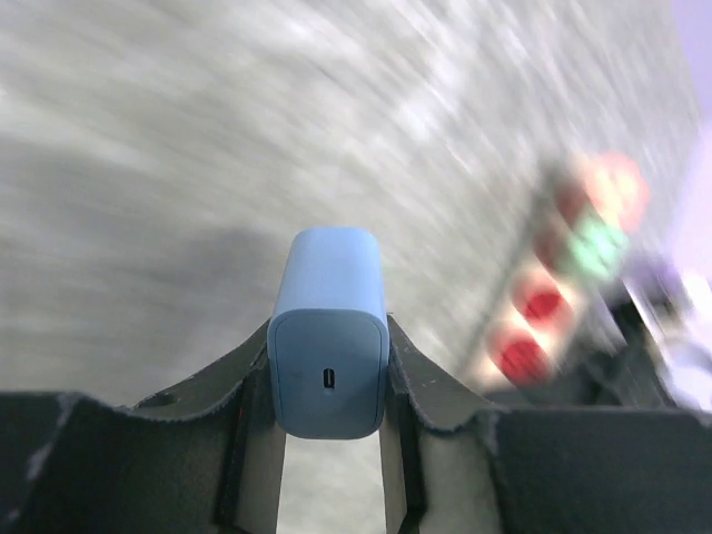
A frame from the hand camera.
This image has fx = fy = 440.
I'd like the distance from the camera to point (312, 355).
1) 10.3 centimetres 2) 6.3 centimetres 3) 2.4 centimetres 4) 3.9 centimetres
1
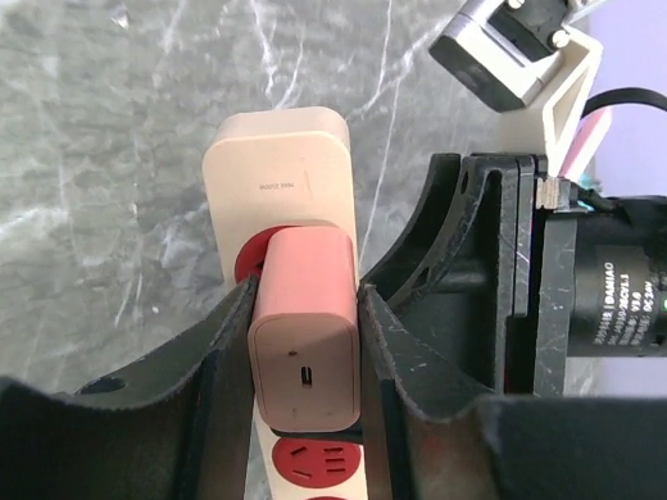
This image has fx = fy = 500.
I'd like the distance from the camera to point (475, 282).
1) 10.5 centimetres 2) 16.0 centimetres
2
